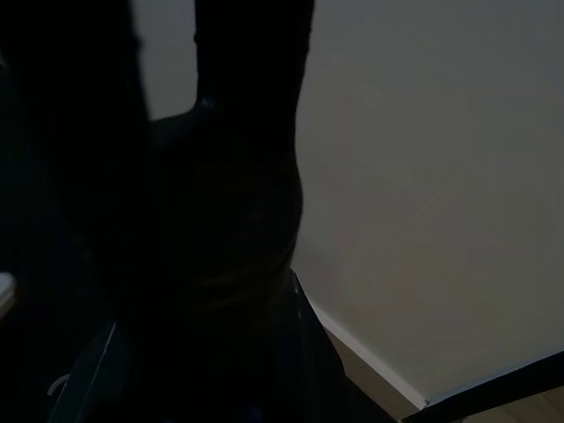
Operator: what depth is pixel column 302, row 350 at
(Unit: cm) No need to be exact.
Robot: 7cm
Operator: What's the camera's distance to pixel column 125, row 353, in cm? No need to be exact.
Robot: 7cm
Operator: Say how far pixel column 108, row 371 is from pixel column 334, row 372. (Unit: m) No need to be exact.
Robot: 0.04m
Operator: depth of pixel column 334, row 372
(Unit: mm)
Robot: 69mm
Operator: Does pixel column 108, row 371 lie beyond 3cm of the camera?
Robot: yes
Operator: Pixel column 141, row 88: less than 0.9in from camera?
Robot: no
